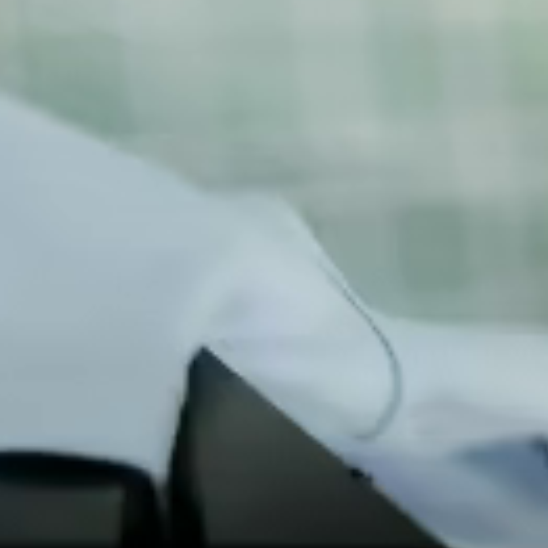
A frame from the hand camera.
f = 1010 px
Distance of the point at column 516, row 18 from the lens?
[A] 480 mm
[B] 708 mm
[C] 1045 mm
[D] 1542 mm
[A] 480 mm
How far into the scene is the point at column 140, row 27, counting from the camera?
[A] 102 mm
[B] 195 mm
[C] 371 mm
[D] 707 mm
[C] 371 mm
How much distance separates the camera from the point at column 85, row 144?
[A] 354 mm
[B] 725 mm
[A] 354 mm
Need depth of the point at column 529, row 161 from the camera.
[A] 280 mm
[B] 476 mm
[B] 476 mm
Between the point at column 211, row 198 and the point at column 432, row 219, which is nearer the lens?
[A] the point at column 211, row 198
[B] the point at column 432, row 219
[A] the point at column 211, row 198
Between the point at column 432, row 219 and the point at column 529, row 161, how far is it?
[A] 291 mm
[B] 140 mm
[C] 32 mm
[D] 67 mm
[D] 67 mm
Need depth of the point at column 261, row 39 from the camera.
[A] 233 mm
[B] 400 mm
[B] 400 mm
